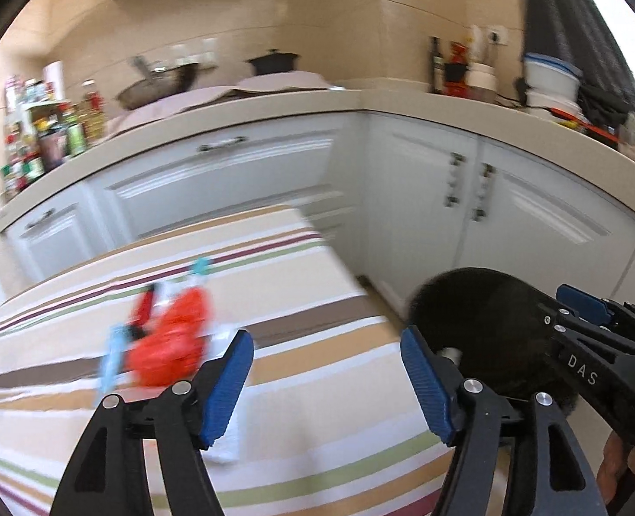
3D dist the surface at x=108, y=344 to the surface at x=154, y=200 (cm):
51.0
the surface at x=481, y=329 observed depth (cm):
38.2
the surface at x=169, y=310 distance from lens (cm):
19.3
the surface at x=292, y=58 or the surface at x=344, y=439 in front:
surface at x=344, y=439
